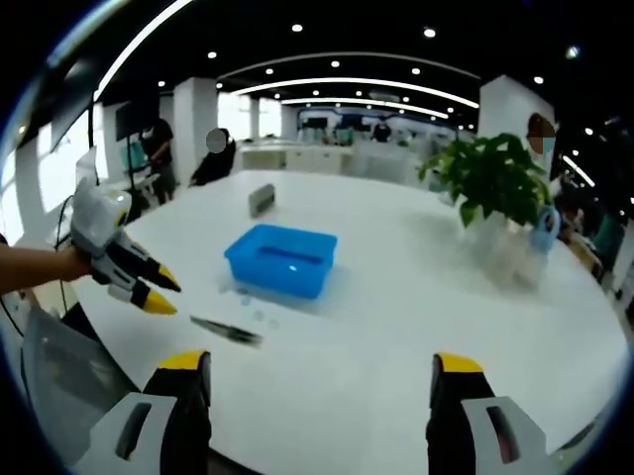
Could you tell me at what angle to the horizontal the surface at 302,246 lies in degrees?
approx. 81 degrees
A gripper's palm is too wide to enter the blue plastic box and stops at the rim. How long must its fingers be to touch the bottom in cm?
approx. 5.0 cm
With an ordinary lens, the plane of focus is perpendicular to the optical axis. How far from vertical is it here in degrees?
approx. 29 degrees
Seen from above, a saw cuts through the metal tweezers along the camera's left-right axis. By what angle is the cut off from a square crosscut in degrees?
approx. 79 degrees
